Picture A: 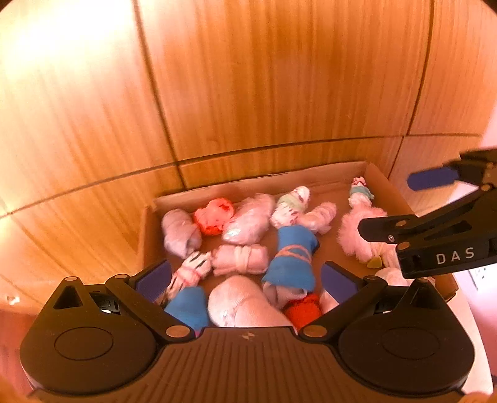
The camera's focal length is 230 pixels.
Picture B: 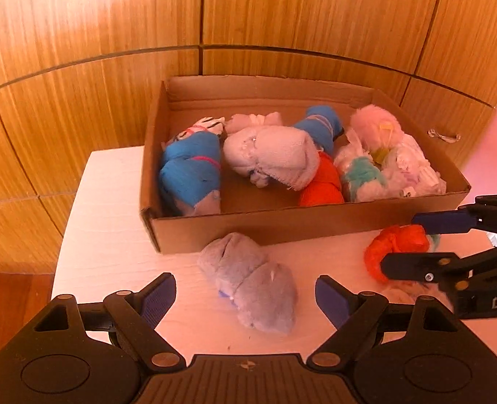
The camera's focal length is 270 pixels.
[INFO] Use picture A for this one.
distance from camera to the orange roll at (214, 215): 250 mm
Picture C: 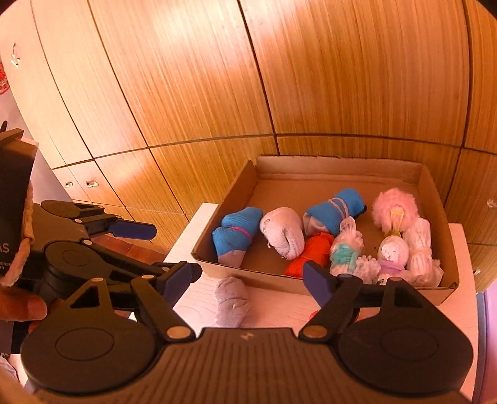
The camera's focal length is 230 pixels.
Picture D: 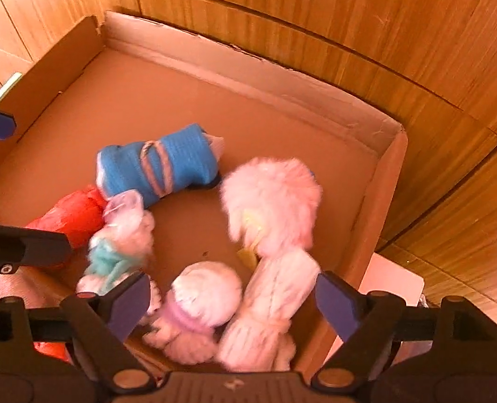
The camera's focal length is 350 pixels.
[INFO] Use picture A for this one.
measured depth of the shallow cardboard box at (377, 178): 264 mm
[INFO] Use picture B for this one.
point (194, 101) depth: 329 mm
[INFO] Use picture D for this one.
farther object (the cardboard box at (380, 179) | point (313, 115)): Point (313, 115)
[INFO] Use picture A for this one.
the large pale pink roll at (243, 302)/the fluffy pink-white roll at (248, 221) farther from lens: The fluffy pink-white roll
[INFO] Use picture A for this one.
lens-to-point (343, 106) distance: 237 mm
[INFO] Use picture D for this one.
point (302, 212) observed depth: 182 mm
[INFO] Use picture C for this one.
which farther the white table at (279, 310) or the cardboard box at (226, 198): The cardboard box
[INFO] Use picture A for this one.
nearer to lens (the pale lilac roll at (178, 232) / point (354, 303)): Point (354, 303)
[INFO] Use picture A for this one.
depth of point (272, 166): 283 mm
